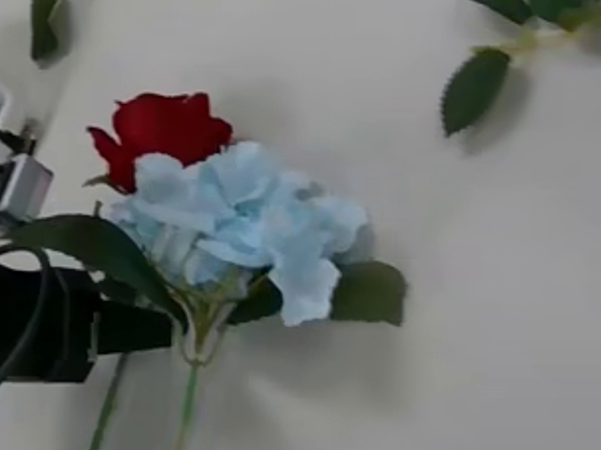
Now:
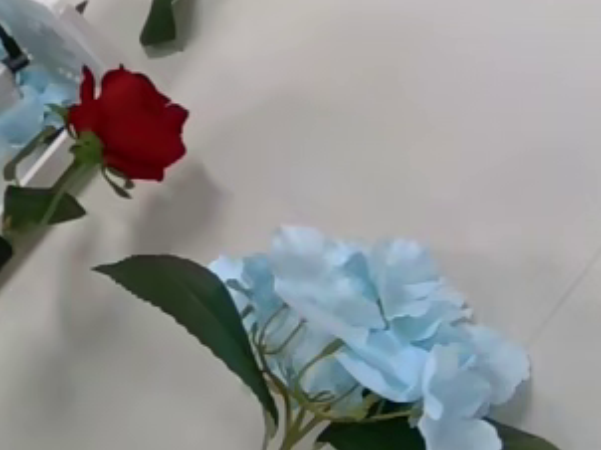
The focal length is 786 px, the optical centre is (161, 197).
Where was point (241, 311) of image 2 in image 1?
[136, 242]
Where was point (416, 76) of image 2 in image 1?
[250, 15]
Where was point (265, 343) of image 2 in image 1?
[154, 259]
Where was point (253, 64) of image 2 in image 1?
[126, 47]
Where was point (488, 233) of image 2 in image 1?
[322, 123]
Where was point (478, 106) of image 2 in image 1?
[298, 24]
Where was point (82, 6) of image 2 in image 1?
out of view
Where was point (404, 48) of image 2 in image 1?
out of view
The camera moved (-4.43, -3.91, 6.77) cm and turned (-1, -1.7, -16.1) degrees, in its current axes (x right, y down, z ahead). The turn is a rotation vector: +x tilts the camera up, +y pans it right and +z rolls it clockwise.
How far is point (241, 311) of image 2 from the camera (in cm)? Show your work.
Match in image 1: (136, 242)
Lens distortion: small
With the camera's turn undone = (136, 242) rotated by (1, 1.7, 16.1) degrees = (149, 223)
Shift in x = 149 - 241 = -92 px
Pixels from centre = 149 - 161 = -12 px
Depth = (focal length × move right - pixels from centre × move ahead) / shift = (786 × (-4.43) - (-12) × 6.77) / (-92) = (-3481.98 - (-81.24)) / (-92) = -3400.74 / (-92) = 37.0 cm
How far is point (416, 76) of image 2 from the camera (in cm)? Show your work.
Match in image 1: (250, 15)
Lens distortion: small
With the camera's turn undone = (250, 15) rotated by (1, 1.7, 16.1) degrees = (323, 35)
Shift in x = 323 - 416 = -93 px
Pixels from centre = 323 - 161 = 162 px
Depth = (focal length × move right - pixels from centre × move ahead) / shift = (786 × (-4.43) - 162 × 6.77) / (-93) = (-3481.98 - 1096.74) / (-93) = -4578.72 / (-93) = 49.2 cm
